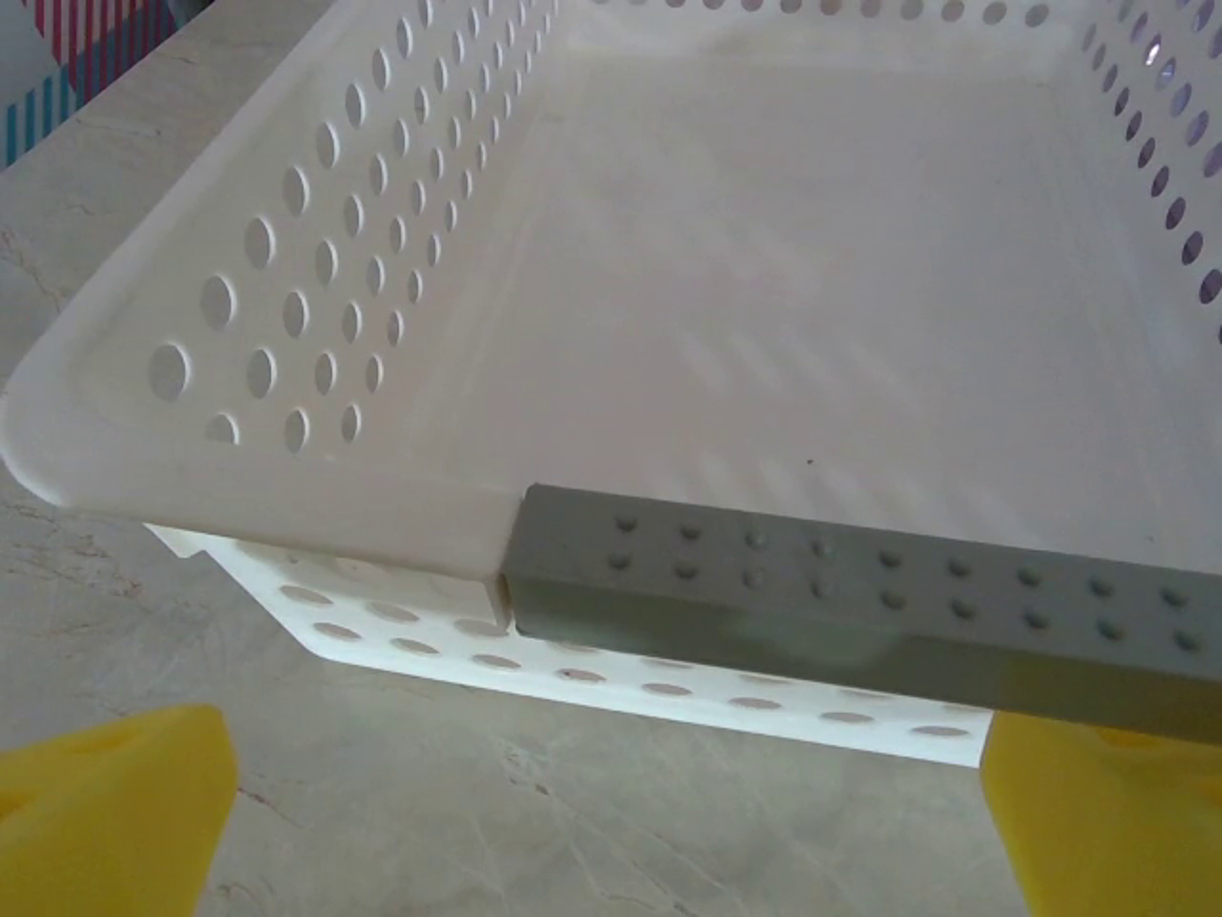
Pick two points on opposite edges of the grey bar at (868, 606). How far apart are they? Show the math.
Real size ~ 1.6 cm
Opposite edges: (857, 686), (879, 531)
Apparent size = sqrt((879 - 857)**2 + (686 - 531)**2) = 157 px
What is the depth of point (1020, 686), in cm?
7.0
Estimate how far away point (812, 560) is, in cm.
7.0
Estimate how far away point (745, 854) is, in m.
0.13
